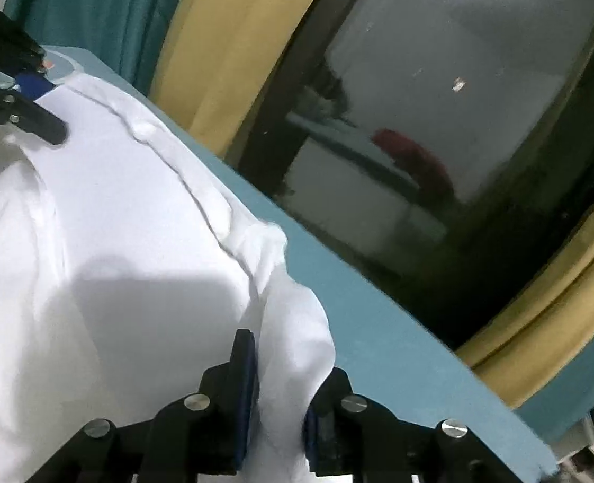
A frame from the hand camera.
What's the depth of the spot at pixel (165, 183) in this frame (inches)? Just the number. 6.5
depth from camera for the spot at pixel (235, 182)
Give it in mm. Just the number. 388
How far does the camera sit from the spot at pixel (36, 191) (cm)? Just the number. 14.4
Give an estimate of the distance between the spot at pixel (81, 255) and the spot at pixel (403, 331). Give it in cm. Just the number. 29.5
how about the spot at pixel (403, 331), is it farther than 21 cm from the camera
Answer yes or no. yes
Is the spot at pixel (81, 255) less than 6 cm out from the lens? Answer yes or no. no
